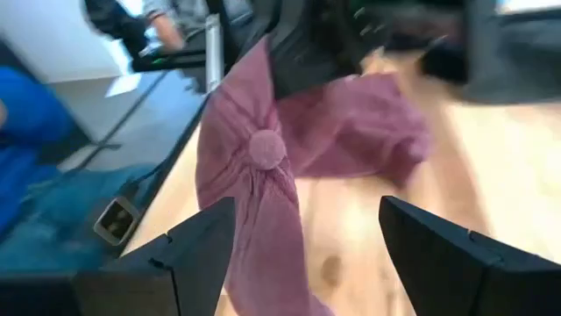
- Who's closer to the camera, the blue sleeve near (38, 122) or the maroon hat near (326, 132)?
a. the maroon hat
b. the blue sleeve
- a. the maroon hat
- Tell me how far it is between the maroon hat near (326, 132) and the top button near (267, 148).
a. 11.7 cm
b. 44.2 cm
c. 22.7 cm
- c. 22.7 cm
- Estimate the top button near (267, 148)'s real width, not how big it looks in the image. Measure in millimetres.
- 18 mm
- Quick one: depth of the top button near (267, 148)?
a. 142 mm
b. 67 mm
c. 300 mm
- a. 142 mm
